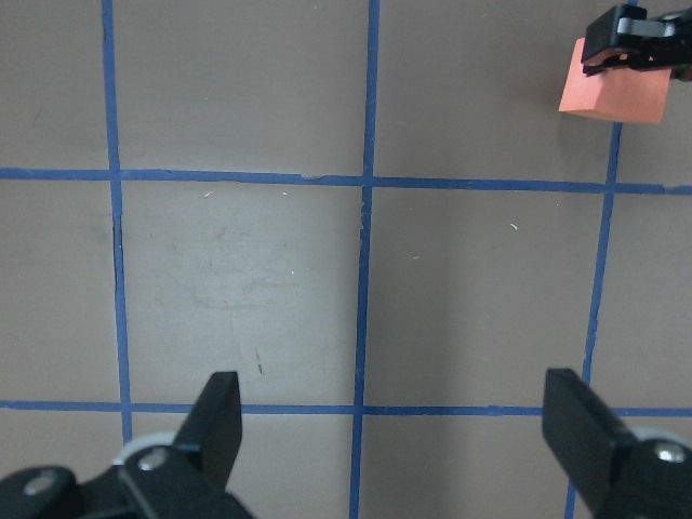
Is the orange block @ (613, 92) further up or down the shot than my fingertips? up
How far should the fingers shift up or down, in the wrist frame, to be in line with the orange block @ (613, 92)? 11.8 centimeters up
